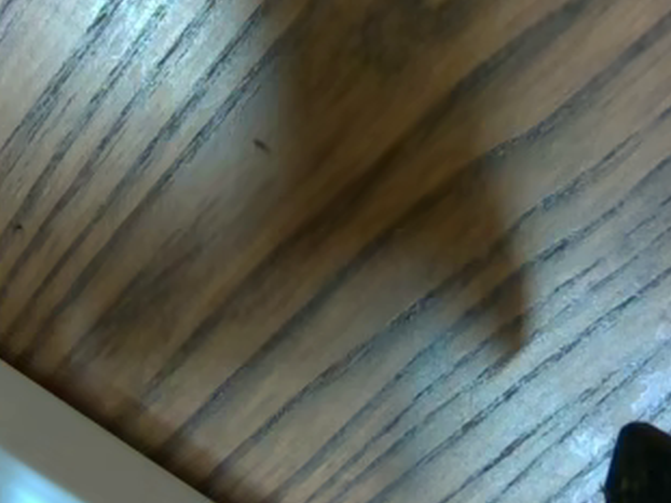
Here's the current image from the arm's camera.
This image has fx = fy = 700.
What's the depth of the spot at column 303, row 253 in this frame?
11.4 cm
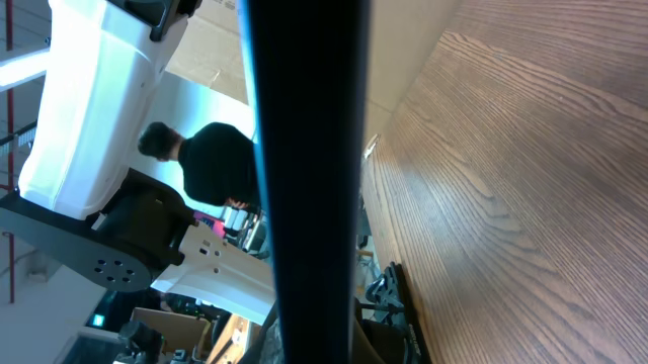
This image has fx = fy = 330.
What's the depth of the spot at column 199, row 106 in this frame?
334.0 cm
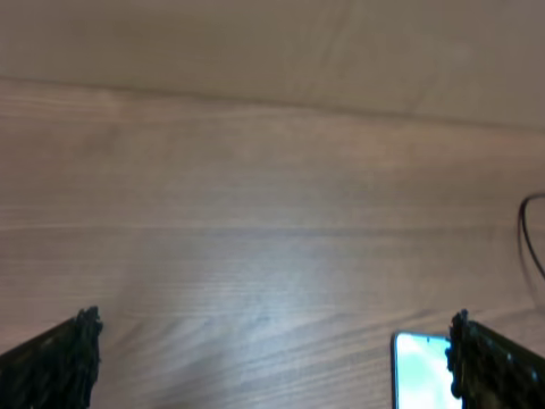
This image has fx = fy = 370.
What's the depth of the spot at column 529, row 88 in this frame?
46.7 cm
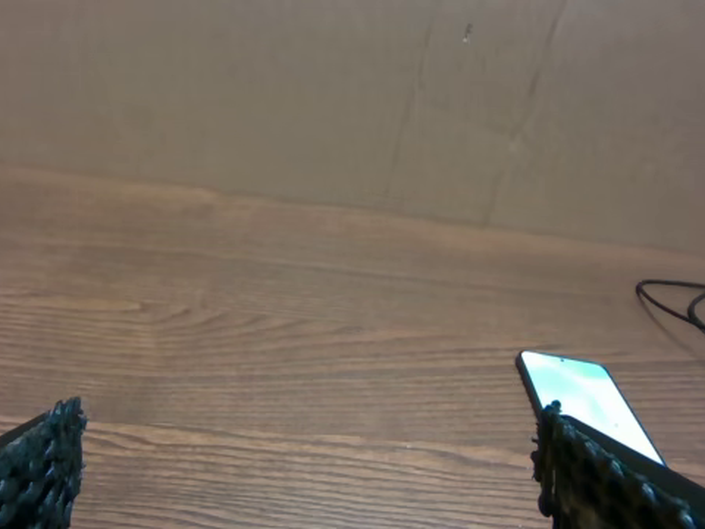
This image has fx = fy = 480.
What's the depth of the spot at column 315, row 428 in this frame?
30.6 cm
